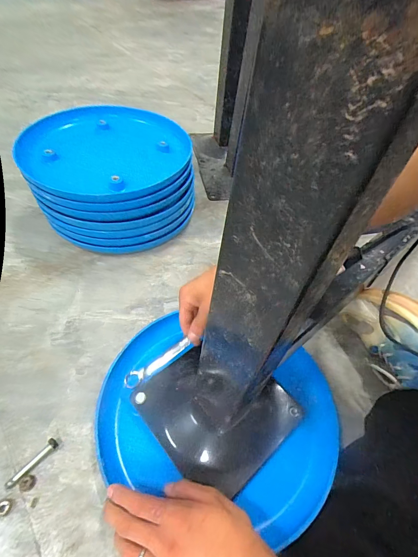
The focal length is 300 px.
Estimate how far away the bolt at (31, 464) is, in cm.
34.8
